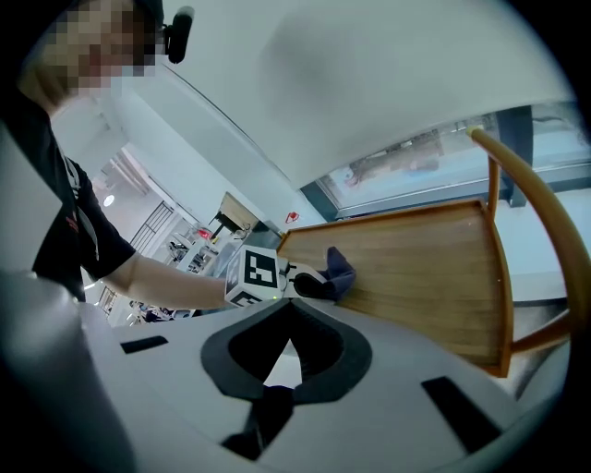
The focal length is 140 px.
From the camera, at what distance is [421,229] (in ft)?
0.763

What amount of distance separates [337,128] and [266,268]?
45.9 cm

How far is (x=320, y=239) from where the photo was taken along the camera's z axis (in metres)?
0.462

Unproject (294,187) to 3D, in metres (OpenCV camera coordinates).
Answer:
(-0.002, -0.236, 0.714)

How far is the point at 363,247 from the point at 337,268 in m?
0.100

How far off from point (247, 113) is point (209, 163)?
10.73 inches

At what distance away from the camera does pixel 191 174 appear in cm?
72.4

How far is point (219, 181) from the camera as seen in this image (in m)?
0.596

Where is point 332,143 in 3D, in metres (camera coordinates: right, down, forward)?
(0.133, -0.305, 0.427)

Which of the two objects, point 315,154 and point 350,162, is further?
point 315,154

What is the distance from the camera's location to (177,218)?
207.32 inches

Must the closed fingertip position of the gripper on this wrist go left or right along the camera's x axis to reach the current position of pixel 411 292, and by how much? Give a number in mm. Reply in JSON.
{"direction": "right", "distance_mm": 199}

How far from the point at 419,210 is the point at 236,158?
697 millimetres

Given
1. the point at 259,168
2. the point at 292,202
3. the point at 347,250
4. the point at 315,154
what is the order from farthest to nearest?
the point at 292,202 → the point at 259,168 → the point at 315,154 → the point at 347,250

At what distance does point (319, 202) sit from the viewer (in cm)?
81.8

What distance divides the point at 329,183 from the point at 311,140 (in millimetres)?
449

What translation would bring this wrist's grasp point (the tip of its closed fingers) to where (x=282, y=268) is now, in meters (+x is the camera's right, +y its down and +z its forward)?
(-0.013, 0.007, 0.117)

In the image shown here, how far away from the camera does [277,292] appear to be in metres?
0.181

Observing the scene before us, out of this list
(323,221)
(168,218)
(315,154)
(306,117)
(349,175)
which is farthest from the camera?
(168,218)

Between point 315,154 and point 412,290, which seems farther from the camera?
point 315,154

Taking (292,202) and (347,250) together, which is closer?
(347,250)

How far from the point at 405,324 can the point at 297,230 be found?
50.2 centimetres

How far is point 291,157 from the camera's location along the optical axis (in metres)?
0.567

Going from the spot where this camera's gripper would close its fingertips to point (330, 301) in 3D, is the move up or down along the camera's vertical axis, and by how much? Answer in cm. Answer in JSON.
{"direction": "down", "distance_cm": 7.7}

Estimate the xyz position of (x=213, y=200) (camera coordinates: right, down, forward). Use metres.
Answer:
(-0.572, -0.220, 0.899)

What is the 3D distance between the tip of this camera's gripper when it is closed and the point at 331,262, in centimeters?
19.7

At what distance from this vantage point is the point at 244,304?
18.4 cm
